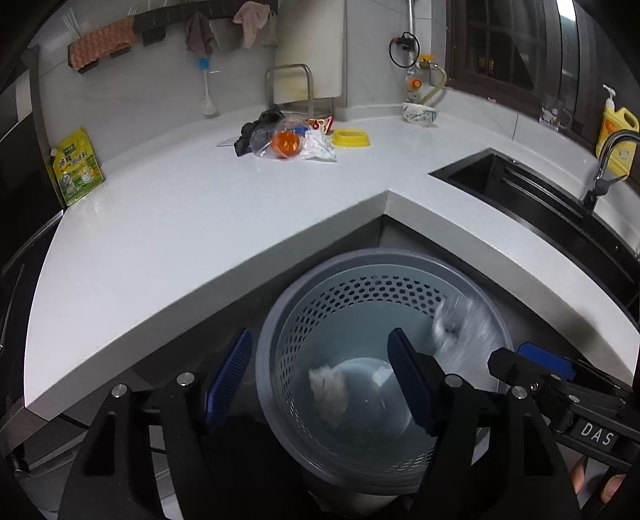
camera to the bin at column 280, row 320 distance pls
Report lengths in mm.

234

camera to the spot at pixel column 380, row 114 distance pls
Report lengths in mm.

628

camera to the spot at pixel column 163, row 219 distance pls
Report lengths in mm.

245

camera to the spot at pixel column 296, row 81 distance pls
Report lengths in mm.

516

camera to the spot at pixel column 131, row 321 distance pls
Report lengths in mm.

146

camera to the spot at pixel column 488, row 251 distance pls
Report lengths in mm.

210

